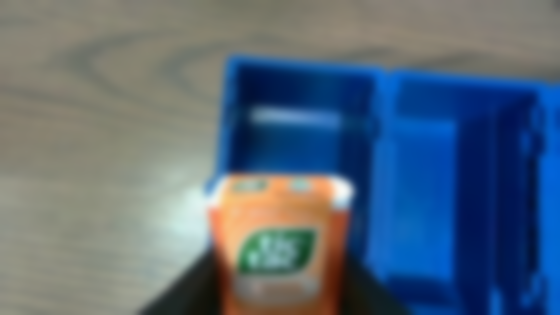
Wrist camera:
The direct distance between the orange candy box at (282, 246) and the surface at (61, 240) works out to twenty-six centimetres.
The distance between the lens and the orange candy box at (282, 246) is seven centimetres.
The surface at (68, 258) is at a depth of twenty-four centimetres.
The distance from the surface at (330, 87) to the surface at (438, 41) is fourteen centimetres.
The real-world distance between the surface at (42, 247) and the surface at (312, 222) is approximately twenty-eight centimetres.
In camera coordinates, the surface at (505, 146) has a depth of nineteen centimetres.
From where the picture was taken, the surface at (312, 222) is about seven centimetres away.
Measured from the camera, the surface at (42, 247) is twenty-four centimetres away.
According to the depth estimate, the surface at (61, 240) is twenty-four centimetres from the camera.
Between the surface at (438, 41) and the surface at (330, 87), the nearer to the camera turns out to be the surface at (330, 87).
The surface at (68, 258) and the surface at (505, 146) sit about thirty-five centimetres from each other.
